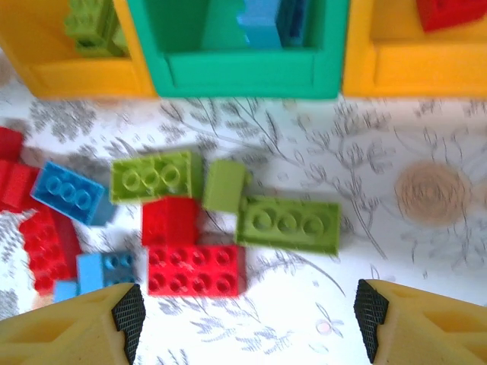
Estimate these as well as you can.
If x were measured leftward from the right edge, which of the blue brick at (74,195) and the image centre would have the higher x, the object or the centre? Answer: the object
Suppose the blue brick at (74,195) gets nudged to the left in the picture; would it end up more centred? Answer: no
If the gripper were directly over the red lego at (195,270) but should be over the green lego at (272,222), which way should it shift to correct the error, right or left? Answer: right
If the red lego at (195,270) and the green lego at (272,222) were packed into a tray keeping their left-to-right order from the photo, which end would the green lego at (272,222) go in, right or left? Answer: right
